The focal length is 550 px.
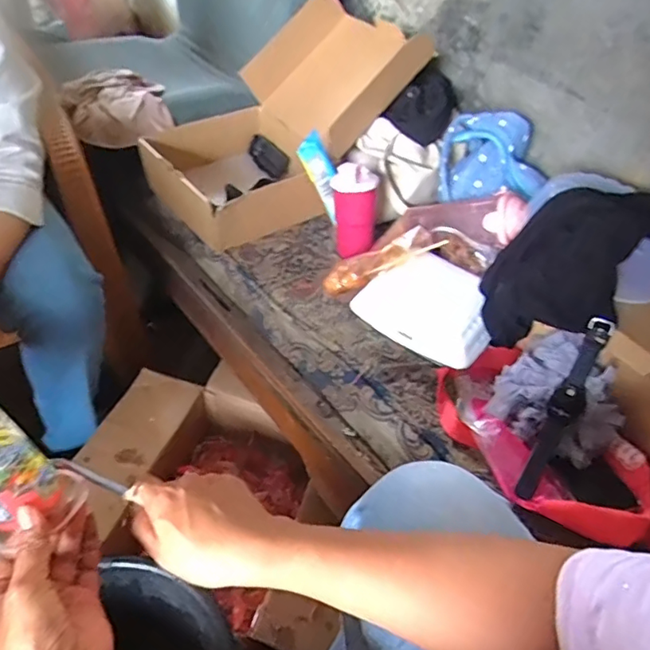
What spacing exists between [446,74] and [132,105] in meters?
0.573

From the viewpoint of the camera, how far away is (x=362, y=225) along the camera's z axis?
87.3 centimetres

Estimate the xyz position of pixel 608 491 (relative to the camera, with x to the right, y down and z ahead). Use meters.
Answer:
(0.317, 0.185, 0.611)

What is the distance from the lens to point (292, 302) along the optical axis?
80.7cm

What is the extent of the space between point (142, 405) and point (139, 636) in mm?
355

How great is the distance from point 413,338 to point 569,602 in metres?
0.423

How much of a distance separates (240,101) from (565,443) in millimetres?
826

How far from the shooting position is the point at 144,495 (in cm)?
41.2

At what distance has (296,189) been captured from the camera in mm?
925

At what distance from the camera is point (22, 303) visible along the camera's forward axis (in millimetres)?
696

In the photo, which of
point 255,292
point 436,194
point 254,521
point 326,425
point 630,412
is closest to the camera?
point 254,521

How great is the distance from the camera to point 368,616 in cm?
37.4

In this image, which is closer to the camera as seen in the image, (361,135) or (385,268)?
(385,268)

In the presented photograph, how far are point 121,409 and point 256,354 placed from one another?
0.283 m

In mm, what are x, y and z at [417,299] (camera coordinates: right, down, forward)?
(128, -36, 755)

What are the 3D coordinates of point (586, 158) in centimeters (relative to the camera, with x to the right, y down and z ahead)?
(42.6, -27.2, 89.1)

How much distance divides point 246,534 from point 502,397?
0.383 meters

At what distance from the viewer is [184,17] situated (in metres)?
1.224

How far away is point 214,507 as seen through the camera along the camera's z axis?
1.310 ft

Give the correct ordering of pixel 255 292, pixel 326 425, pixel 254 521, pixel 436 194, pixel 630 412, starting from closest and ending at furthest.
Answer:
1. pixel 254 521
2. pixel 630 412
3. pixel 326 425
4. pixel 255 292
5. pixel 436 194

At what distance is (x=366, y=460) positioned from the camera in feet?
2.261

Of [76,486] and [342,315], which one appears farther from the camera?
[342,315]

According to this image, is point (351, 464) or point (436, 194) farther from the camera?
point (436, 194)
